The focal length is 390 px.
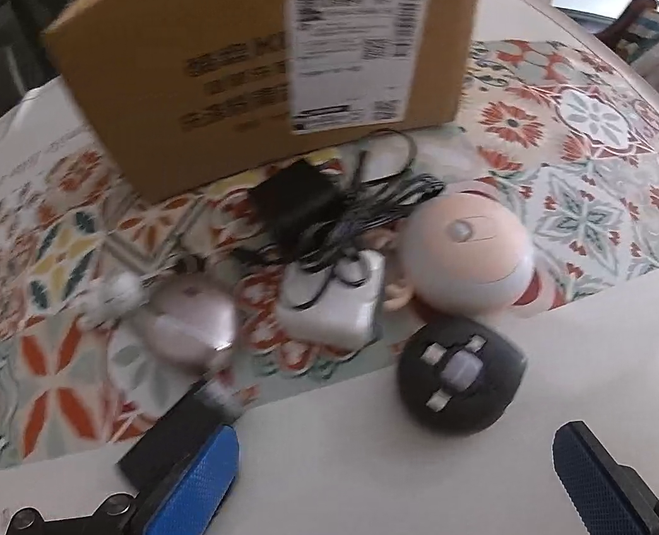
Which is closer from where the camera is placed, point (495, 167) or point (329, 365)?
point (329, 365)

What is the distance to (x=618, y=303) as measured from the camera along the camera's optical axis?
0.181m

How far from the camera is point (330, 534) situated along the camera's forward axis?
5.75 inches

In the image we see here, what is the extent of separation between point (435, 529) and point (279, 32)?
0.251 m

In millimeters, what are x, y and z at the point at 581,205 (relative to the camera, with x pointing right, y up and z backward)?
(165, 46, -218)

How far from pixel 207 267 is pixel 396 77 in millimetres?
158

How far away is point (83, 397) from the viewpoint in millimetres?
195

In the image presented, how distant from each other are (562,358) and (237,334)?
0.547ft

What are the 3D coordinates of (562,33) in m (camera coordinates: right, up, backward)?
(0.269, 0.308, -0.356)

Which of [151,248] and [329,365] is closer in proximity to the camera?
[329,365]

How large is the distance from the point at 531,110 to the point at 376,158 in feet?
0.476

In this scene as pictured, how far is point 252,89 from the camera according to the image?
0.200 m

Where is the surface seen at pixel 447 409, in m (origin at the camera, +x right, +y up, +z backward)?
(0.047, -0.058, -0.146)

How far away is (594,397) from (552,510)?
6.4 cm

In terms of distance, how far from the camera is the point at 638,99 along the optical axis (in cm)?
28.3

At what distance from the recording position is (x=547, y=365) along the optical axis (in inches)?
6.72

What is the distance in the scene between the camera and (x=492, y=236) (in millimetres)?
174

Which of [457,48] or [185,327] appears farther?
[457,48]

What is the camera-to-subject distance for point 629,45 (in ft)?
1.162

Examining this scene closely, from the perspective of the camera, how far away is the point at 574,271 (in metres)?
0.195

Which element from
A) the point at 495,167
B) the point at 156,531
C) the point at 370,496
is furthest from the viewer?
the point at 495,167

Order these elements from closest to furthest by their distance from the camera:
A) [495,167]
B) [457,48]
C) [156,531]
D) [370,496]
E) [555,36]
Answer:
[156,531] → [370,496] → [457,48] → [495,167] → [555,36]

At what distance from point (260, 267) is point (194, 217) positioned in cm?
6.7
